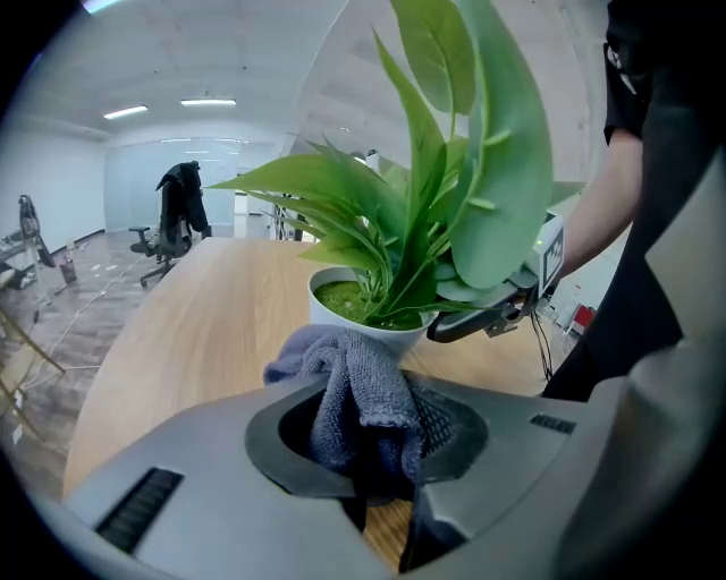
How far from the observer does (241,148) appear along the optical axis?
11.095ft

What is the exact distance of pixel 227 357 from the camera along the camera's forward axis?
157mm

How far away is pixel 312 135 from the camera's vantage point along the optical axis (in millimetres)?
4080

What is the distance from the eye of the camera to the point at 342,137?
4.15 metres

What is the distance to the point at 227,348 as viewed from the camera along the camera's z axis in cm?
16.7

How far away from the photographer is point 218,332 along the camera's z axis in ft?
0.59

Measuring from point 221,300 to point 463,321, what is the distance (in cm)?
33.6

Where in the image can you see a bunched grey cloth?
[357,391]

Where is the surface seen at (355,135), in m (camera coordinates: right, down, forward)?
(-0.150, -4.509, 4.015)

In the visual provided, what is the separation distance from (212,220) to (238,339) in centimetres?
512.8

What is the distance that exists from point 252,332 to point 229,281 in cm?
16.5

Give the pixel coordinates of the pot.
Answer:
(353, 312)

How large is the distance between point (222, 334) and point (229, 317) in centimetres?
3.6

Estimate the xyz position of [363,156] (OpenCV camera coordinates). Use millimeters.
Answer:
(66, -3141, 3470)

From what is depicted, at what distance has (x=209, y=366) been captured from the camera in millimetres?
138

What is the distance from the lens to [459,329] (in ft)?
0.48
